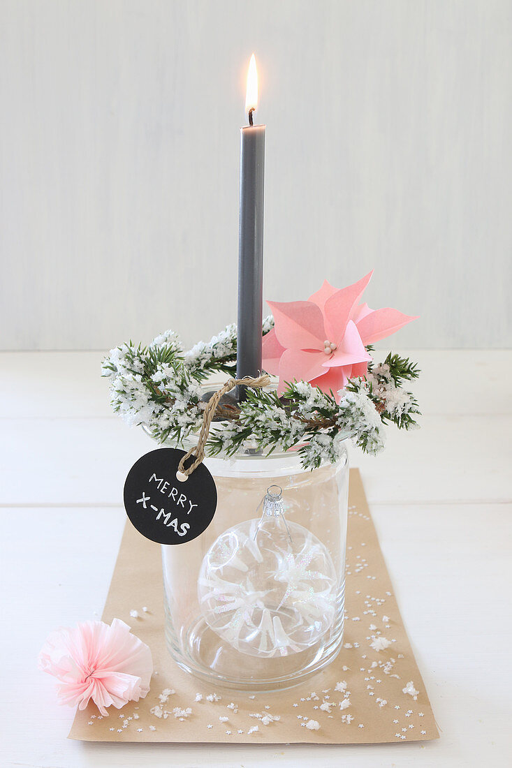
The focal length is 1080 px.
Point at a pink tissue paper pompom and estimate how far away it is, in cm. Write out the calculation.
Location: (98, 663)
Opposite edges: (39, 654), (150, 674)
Size in pixels = √((150 - 39)² + (674 - 654)²) = 113 px
Real size ≈ 9.1 cm
Depth = focal length × real size / size in pixels = 1080 × 9.1 / 113 = 87.0 cm
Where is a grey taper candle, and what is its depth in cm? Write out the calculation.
Location: (251, 253)
Opposite edges: (242, 399), (251, 113)
Size in pixels = √((251 - 242)² + (399 - 113)²) = 286 px
Real size ≈ 22.0 cm
Depth = focal length × real size / size in pixels = 1080 × 22.0 / 286 = 83.1 cm
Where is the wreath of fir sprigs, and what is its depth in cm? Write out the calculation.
Location: (264, 413)
Opposite edges: (112, 383), (413, 420)
Size in pixels = √((413 - 112)² + (420 - 383)²) = 303 px
Real size ≈ 23.1 cm
Depth = focal length × real size / size in pixels = 1080 × 23.1 / 303 = 82.3 cm
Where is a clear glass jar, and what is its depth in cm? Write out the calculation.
Location: (261, 575)
Opposite edges: (227, 683), (296, 453)
Size in pixels = √((296 - 227)² + (683 - 453)²) = 240 px
Real size ≈ 20.4 cm
Depth = focal length × real size / size in pixels = 1080 × 20.4 / 240 = 91.8 cm
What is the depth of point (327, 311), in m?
0.884
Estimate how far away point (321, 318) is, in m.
0.875
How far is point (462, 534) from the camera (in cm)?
115.8
